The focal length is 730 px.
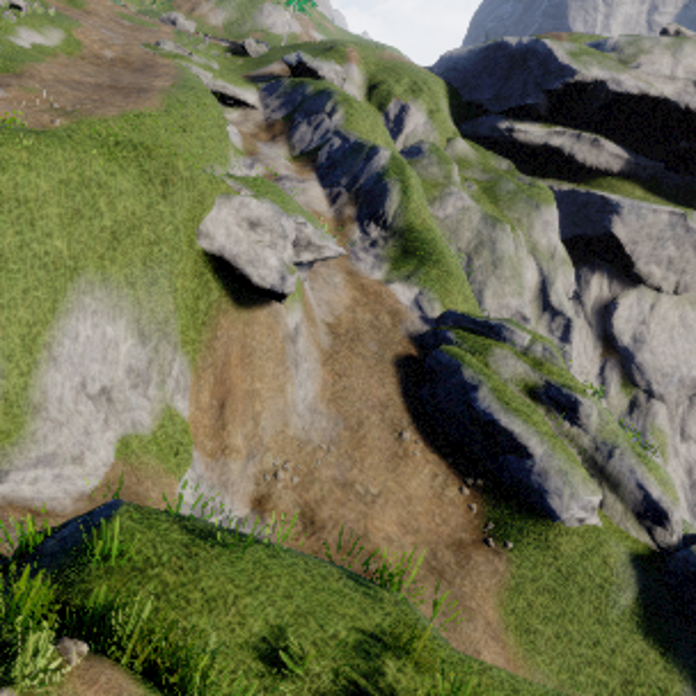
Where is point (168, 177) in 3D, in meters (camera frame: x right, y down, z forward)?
(-4.95, -4.69, 19.30)

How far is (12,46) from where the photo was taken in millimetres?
29533

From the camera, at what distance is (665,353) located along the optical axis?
5387 cm

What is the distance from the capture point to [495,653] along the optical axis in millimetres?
19526

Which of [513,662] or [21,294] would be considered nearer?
[21,294]

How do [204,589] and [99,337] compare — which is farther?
[99,337]

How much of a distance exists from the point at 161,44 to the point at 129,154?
2528 centimetres

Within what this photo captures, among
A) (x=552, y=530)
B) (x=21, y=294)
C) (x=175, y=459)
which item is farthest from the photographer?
(x=552, y=530)

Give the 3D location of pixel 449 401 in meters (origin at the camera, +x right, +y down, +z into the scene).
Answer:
(2.98, 1.48, 24.56)

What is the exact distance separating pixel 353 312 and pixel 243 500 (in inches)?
378

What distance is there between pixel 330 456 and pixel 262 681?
42.8 feet

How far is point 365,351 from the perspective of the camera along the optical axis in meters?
26.1

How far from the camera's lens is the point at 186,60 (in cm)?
3967

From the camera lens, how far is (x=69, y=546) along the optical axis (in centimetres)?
956

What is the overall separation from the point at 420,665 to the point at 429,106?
160 ft

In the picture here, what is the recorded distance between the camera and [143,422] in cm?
1835

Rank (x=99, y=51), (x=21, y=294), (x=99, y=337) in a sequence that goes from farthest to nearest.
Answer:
1. (x=99, y=51)
2. (x=99, y=337)
3. (x=21, y=294)

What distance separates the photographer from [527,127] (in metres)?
54.3

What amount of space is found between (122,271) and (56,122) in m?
7.39

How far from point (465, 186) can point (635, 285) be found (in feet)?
49.6

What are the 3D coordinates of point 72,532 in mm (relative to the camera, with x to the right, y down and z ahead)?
(-3756, 2454, 10005)

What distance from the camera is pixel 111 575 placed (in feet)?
30.5

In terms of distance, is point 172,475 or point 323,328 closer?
point 172,475
